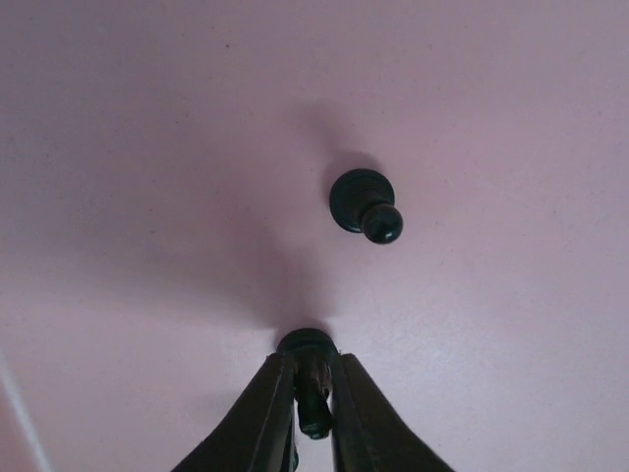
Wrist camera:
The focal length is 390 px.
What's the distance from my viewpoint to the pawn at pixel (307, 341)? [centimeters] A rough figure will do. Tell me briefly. The pawn at pixel (307, 341) has a depth from the camera of 10 centimeters.
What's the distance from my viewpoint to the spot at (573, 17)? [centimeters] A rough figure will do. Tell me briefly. The spot at (573, 17) has a depth from the camera of 9 centimeters.
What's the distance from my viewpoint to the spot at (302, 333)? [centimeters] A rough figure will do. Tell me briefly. The spot at (302, 333) has a depth from the camera of 11 centimeters.
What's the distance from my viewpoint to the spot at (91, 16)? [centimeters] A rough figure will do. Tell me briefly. The spot at (91, 16) has a depth from the camera of 8 centimeters.
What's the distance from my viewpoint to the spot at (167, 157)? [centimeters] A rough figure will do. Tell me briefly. The spot at (167, 157) has a depth from the camera of 9 centimeters.
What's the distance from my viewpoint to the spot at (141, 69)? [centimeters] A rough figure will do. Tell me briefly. The spot at (141, 69) has a depth from the camera of 8 centimeters.
